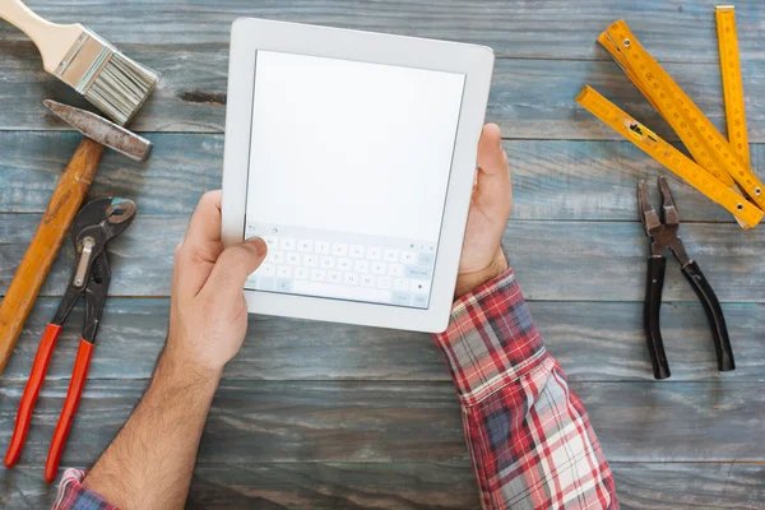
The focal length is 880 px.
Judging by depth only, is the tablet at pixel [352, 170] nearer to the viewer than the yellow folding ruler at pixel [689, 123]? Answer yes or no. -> Yes
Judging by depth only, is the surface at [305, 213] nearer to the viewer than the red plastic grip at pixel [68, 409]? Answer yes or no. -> Yes
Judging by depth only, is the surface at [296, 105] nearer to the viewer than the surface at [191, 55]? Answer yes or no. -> Yes
